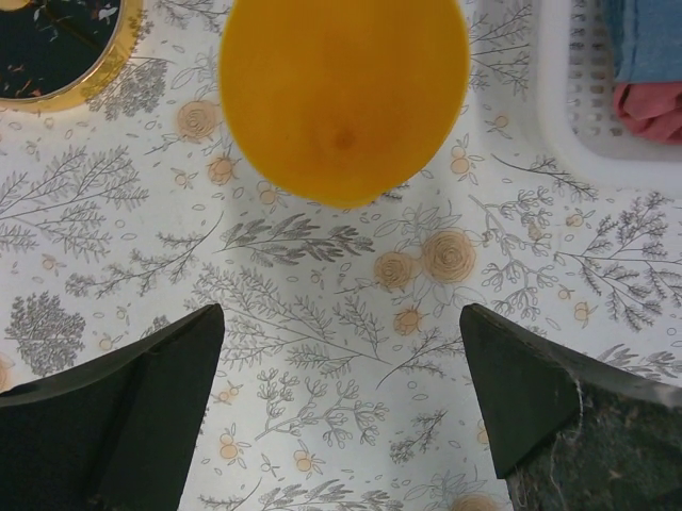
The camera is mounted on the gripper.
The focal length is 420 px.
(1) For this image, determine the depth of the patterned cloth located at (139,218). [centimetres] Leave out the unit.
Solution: 30.1
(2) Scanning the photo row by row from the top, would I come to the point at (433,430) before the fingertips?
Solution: no
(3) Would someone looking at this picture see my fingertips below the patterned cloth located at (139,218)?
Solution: yes
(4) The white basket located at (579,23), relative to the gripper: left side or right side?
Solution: right
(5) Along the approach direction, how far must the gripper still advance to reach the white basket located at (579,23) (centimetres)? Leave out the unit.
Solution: 22.4
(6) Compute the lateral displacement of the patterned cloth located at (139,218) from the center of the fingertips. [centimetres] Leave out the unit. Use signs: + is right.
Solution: -14.9
